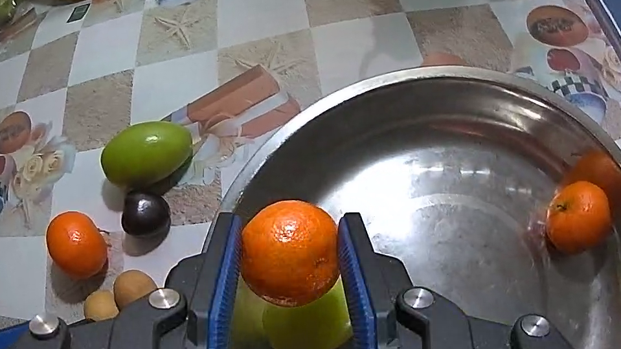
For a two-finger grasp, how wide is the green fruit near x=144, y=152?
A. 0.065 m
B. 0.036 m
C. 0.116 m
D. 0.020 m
B

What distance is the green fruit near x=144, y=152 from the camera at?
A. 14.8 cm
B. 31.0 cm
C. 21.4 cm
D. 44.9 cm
C

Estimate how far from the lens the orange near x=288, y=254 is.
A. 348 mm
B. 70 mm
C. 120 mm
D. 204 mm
C

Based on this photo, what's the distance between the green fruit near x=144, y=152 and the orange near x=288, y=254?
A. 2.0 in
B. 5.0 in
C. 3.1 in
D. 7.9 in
B

